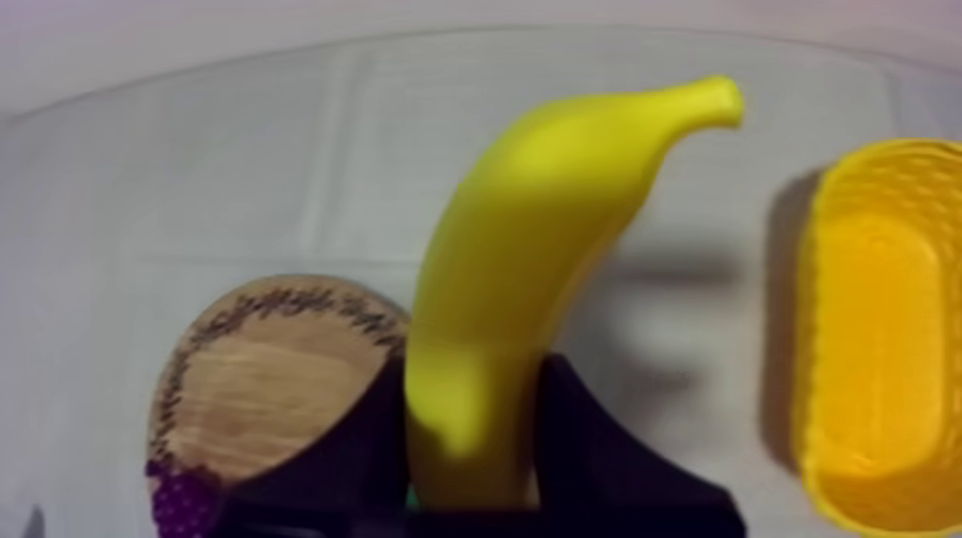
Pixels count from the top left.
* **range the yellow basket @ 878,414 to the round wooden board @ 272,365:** 448 mm
